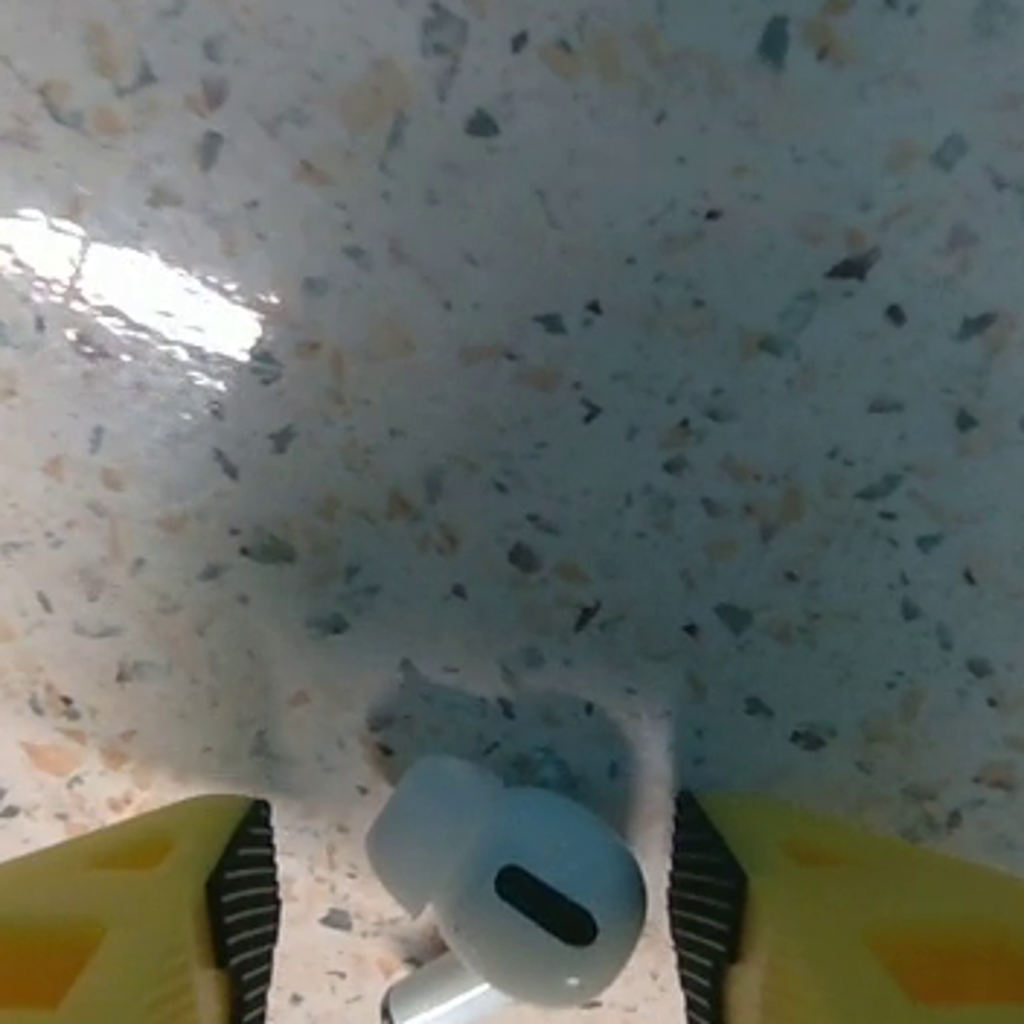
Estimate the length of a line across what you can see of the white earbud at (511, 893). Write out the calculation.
True span ≈ 1.9 cm
Endpoints: (401, 903), (642, 882)
Span in pixels = √((642 - 401)² + (903 - 882)²) = 242 px
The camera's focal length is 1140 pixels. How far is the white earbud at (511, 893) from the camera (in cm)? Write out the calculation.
Depth = focal length · true span / span in pixels = 1140 · 1.9 / 242 = 9.0 cm
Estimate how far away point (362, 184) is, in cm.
7.8
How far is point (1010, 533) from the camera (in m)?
0.080
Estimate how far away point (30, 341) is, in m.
0.087
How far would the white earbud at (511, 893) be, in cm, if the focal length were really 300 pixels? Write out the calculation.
Depth = focal length · true span / span in pixels = 300 · 1.9 / 242 = 2.4 cm
